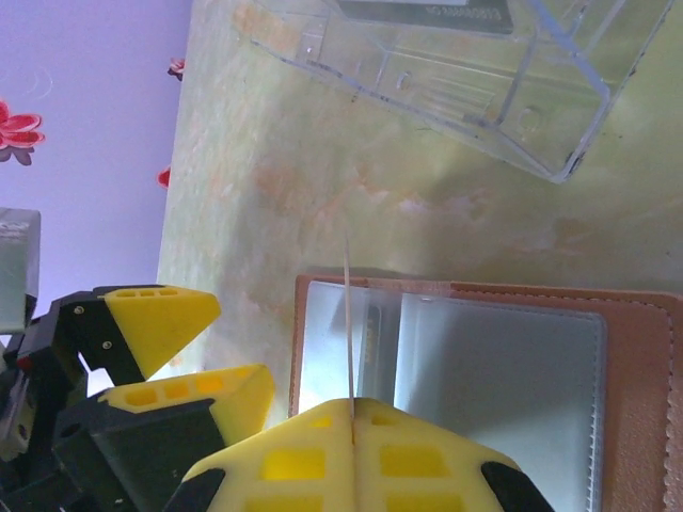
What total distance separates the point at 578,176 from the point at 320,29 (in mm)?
183

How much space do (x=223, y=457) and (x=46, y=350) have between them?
0.508ft

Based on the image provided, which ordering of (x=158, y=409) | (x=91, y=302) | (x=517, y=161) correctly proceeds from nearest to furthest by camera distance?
(x=517, y=161) < (x=158, y=409) < (x=91, y=302)

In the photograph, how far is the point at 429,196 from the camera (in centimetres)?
14.5

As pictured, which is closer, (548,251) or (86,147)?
(548,251)

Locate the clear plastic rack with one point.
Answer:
(459, 74)

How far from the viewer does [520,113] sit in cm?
11.7

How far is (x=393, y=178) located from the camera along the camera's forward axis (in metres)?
0.163

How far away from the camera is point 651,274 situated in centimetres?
8.6

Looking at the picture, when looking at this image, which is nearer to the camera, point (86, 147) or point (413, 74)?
point (413, 74)

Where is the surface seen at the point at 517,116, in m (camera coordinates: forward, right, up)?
(0.118, 0.049, 0.040)

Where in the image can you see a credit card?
(349,319)

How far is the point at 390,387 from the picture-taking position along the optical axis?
0.141m

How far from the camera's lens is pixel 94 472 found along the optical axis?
131mm

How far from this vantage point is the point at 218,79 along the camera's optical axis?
1.369ft

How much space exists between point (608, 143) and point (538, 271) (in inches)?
1.36

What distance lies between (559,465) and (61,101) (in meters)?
0.722

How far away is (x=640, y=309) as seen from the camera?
84mm

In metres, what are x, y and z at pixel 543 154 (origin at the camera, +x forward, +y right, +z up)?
(0.110, 0.053, 0.027)
